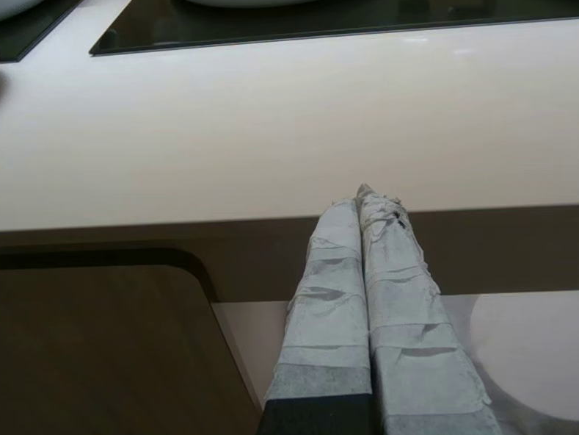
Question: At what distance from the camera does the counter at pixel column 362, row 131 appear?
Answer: 357 mm or so.

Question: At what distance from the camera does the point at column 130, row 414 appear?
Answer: 485 mm or so.

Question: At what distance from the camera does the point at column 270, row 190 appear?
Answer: 313 mm or so.

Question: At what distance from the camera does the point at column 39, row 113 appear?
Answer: 432 mm or so.

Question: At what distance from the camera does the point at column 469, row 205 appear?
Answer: 284 mm or so.

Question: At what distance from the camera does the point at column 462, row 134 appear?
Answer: 341 mm or so.

